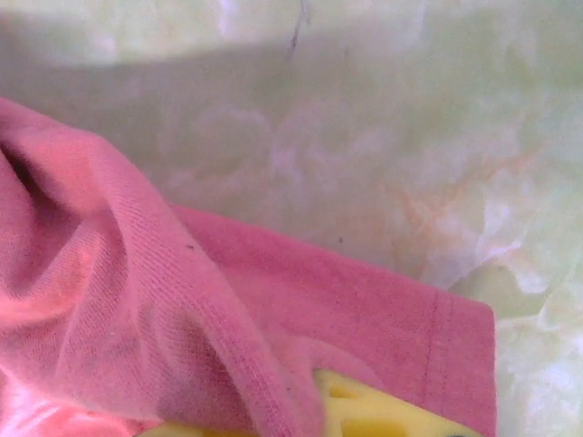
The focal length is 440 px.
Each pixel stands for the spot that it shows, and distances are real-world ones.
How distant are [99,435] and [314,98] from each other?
0.17 metres

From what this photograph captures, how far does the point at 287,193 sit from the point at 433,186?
0.208ft

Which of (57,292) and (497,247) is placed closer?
(57,292)

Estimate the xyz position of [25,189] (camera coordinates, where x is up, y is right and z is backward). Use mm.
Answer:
(10, -95, -156)

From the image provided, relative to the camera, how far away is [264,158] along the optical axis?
19.1 cm

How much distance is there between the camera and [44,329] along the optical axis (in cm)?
13.7

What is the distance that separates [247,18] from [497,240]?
0.14 m

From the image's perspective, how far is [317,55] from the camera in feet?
0.62

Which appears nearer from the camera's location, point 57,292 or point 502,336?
point 57,292

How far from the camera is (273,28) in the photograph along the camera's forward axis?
7.51 inches

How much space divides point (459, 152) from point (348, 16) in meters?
0.08

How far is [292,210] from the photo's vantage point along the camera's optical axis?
0.19m

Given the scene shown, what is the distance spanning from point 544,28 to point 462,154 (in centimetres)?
6.4

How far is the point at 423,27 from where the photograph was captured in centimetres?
18.7

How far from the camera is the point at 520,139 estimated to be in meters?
0.18

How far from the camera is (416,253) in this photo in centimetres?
18.8

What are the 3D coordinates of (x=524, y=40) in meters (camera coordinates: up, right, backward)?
(0.076, 0.100, -0.185)

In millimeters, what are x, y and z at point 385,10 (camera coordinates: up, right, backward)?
(90, 41, -188)

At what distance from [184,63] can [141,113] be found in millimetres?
29

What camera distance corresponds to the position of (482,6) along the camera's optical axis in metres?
0.19

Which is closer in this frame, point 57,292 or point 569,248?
point 57,292
